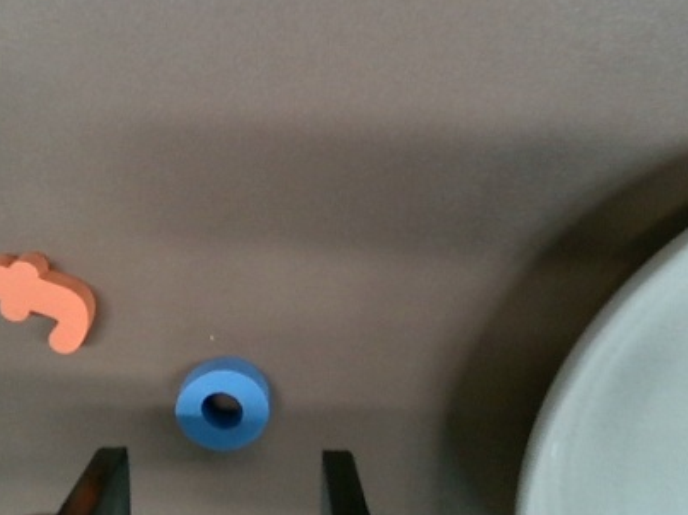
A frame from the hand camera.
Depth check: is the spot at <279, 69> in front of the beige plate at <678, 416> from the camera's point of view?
Yes
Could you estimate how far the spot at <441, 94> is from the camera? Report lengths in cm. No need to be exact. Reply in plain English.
The estimated depth of the spot at <441, 94> from the camera is 16 centimeters.
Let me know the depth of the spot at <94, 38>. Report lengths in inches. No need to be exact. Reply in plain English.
From the viewpoint of this photo, the spot at <94, 38> is 6 inches away.
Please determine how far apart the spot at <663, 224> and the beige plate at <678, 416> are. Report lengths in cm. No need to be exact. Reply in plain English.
The segment joining the spot at <663, 224> and the beige plate at <678, 416> has a length of 6 centimeters.
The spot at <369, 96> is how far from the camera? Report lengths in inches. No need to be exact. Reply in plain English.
Along the camera's viewing axis, the spot at <369, 96> is 6 inches out.
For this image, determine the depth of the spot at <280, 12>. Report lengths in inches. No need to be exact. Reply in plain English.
In camera coordinates, the spot at <280, 12> has a depth of 6 inches.
